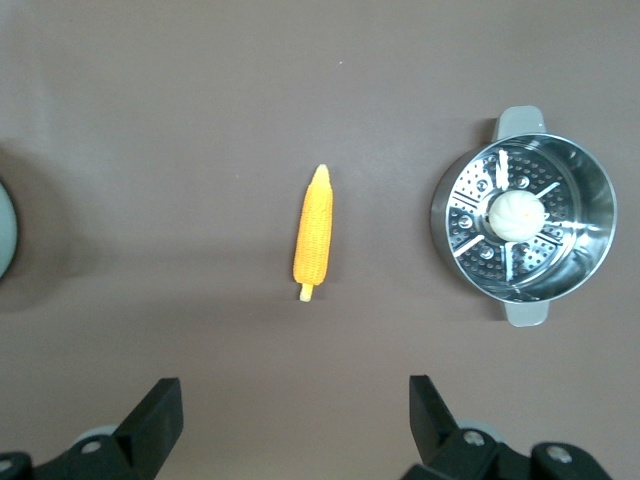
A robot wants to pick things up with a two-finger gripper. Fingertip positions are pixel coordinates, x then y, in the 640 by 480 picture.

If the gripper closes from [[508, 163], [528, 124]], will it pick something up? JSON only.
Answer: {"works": false, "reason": "off_balance"}

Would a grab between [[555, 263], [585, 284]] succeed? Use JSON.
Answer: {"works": true}

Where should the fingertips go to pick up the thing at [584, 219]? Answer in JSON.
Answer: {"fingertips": [[530, 162], [536, 126]]}

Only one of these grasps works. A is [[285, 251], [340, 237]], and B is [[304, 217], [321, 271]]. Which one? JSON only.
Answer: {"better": "A", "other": "too_narrow"}

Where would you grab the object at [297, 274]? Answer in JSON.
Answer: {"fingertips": [[292, 230], [336, 237]]}

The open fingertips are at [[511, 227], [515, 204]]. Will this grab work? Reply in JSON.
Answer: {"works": false, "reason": "too_narrow"}

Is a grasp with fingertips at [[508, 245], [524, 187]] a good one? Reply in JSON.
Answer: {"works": true}

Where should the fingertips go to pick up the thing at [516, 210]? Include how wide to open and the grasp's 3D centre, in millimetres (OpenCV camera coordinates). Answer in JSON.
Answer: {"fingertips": [[509, 244], [518, 186]], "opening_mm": 90, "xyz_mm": [293, -39, 590]}

